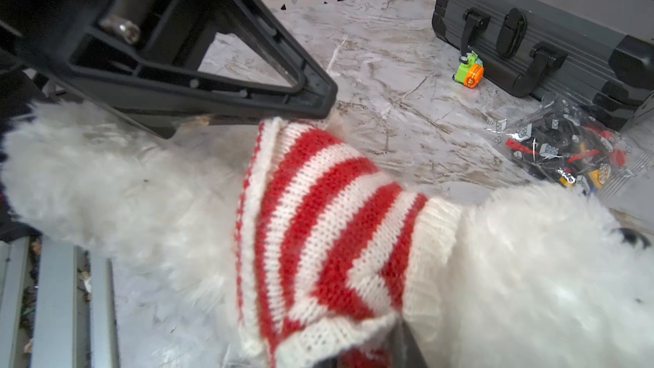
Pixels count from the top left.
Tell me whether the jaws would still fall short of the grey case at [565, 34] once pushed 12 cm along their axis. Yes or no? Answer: yes
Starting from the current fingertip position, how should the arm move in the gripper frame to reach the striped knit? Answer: 0.8 cm to the left; 2.5 cm up; 0.3 cm forward
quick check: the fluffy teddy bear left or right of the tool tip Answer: right
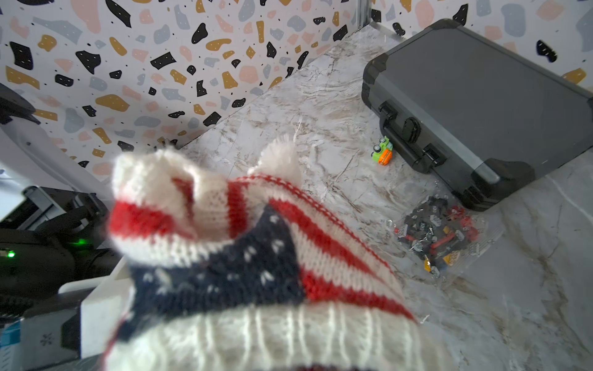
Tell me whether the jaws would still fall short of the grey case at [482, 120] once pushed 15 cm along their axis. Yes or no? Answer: yes
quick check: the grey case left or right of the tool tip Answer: right
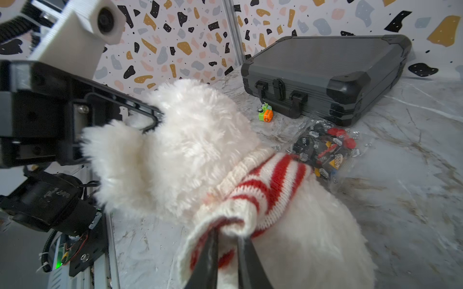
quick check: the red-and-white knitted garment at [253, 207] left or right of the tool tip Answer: right
